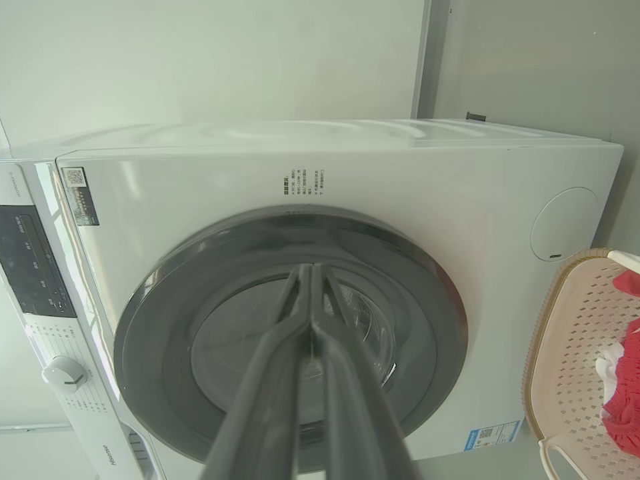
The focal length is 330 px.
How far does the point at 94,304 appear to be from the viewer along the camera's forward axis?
16.78 inches

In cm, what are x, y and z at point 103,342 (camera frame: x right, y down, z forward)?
(-30.4, 14.3, 45.3)

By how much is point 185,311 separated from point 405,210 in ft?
0.999

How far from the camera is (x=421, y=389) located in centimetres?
49.3

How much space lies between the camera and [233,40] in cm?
87.5

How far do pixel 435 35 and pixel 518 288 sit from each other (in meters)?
0.785

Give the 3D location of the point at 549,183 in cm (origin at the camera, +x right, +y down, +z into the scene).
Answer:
(29.8, -7.4, 42.5)

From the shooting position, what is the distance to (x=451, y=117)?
36.55 inches

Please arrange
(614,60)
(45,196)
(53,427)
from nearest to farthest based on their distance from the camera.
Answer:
(45,196), (614,60), (53,427)

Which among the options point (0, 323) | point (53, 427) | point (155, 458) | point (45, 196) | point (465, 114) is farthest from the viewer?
point (53, 427)

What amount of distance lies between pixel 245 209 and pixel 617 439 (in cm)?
56.0

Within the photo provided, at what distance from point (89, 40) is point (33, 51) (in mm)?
144

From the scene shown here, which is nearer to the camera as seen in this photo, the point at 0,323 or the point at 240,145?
the point at 240,145

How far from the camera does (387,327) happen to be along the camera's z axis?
1.530 ft

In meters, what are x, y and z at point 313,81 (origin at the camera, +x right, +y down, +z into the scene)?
(-0.019, -0.428, 0.928)

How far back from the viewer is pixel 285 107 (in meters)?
0.946

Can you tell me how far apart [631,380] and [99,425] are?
0.794 m

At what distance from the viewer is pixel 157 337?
41.6 centimetres

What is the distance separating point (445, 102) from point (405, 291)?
0.741m

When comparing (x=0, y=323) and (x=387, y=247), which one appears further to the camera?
(x=0, y=323)

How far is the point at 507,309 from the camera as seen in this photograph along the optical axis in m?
0.494

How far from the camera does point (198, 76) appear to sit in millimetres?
897

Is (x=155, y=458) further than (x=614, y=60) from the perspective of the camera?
Yes
